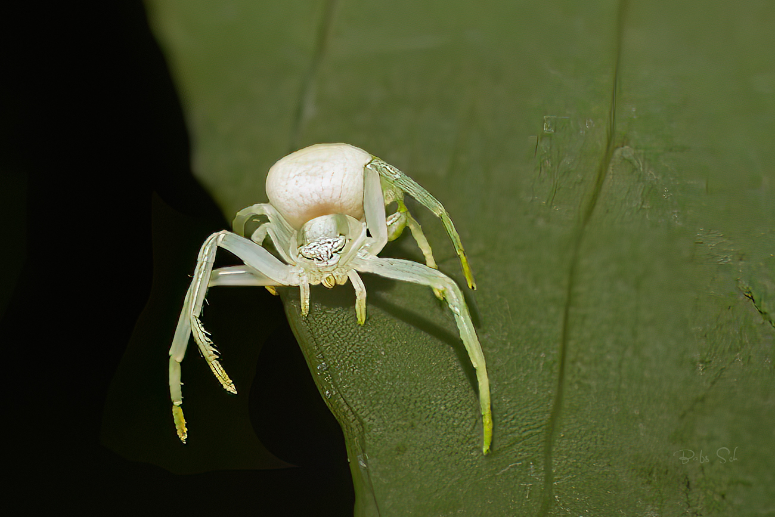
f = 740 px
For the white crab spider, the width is 14 millimetres.
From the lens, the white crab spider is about 38 millimetres away.
